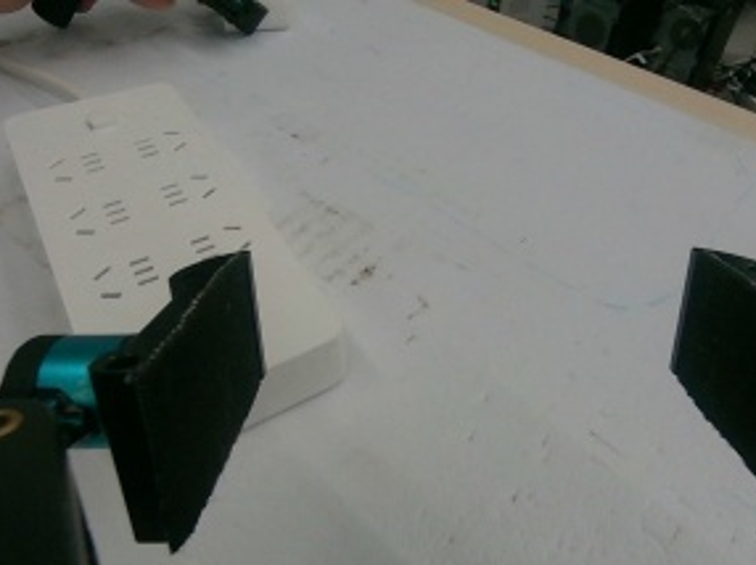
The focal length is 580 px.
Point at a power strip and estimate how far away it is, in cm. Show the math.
Location: (149, 204)
Endpoints: (69, 316), (259, 197)
Span in pixels = √((259 − 69)² + (316 − 197)²) = 224 px
True span ≈ 9.2 cm
Distance = focal length × true span / span in pixels = 580 × 9.2 / 224 = 23.8 cm
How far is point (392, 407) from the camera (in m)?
0.224
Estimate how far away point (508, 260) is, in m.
0.282
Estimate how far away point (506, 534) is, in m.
0.193
